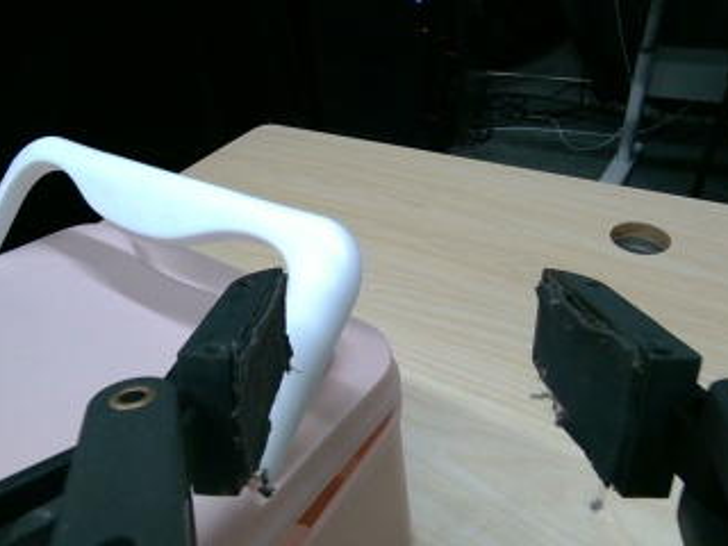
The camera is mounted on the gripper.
Operator: What distance is pixel 594,160 from the camera at?
[A] 767.1 cm
[B] 464.6 cm
[C] 281.3 cm
[D] 170.4 cm
Robot: [D]
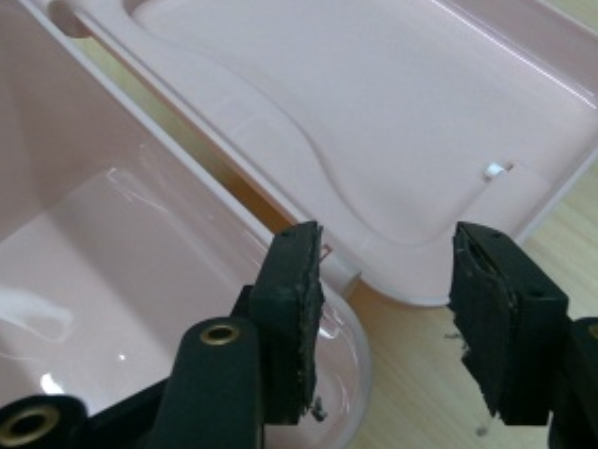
Operator: What distance is pixel 445,175 from the camera at?
[A] 17.7 cm
[B] 6.6 cm
[C] 10.8 cm
Robot: [A]
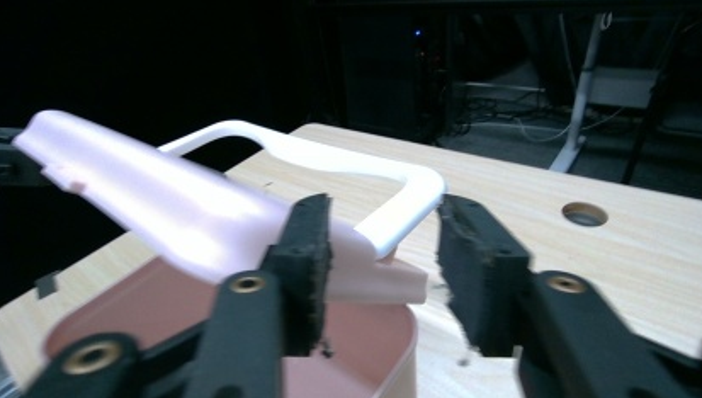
Operator: What distance is pixel 604,96 from the camera at?
[A] 145.4 cm
[B] 81.2 cm
Robot: [A]
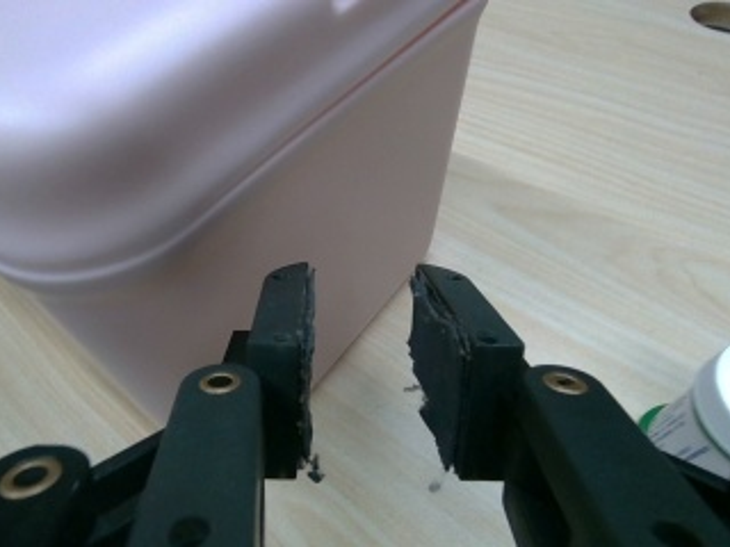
Operator: What distance is pixel 44,395 from the camera at?
[A] 7.6 cm
[B] 4.7 cm
[C] 19.4 cm
[D] 12.1 cm
Robot: [C]
